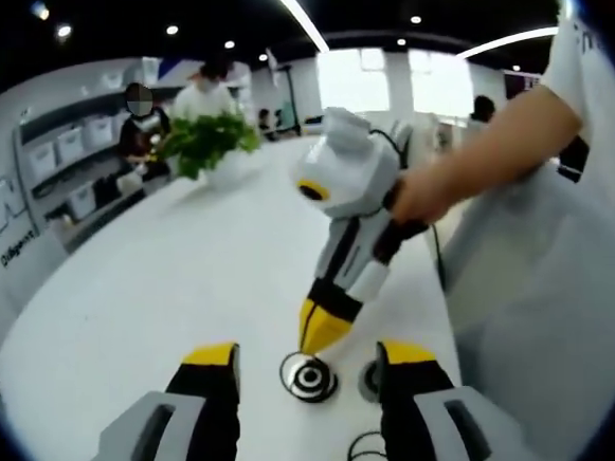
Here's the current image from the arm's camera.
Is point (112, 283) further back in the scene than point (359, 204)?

yes

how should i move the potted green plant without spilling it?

hold it by the pot and keep it upright

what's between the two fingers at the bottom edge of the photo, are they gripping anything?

no, those two fingers are apart and not gripping anything.

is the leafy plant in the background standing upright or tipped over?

standing upright

